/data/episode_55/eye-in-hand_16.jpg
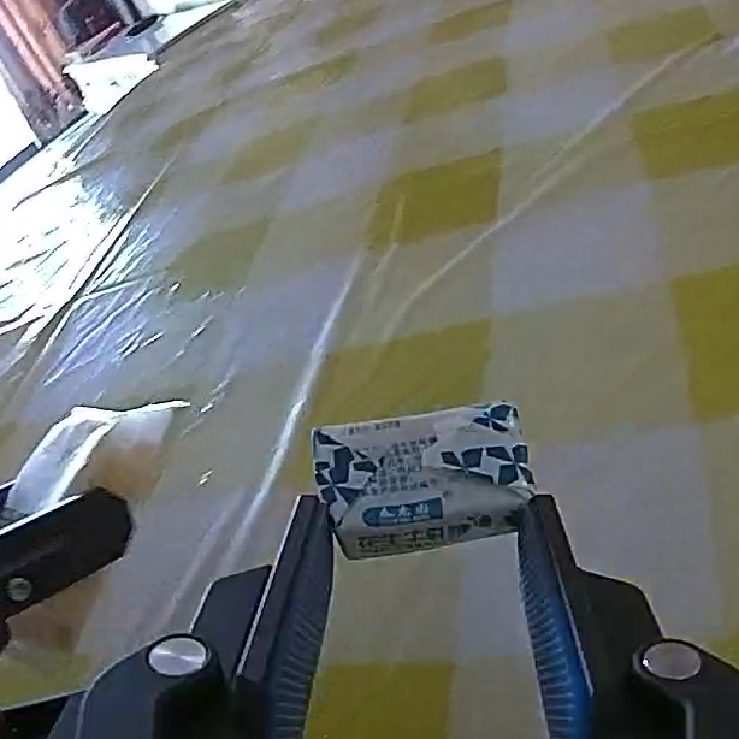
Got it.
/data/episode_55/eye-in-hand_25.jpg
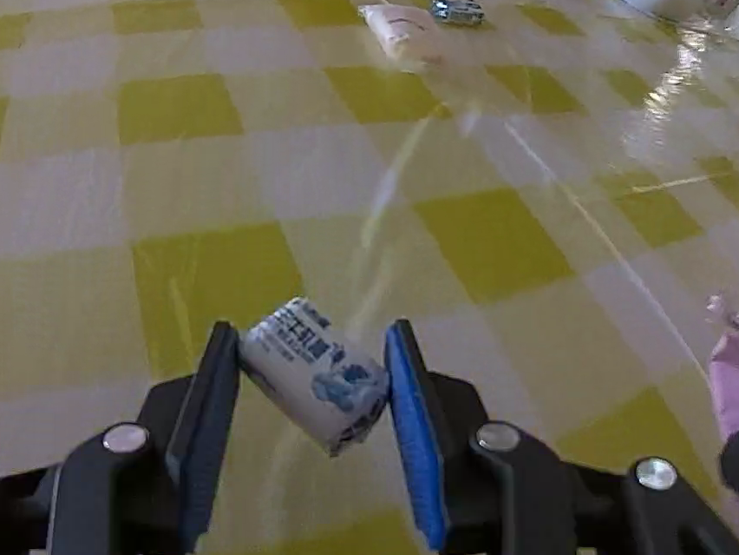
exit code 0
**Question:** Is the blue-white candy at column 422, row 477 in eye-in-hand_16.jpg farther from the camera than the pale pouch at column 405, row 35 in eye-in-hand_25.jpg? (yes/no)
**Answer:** No

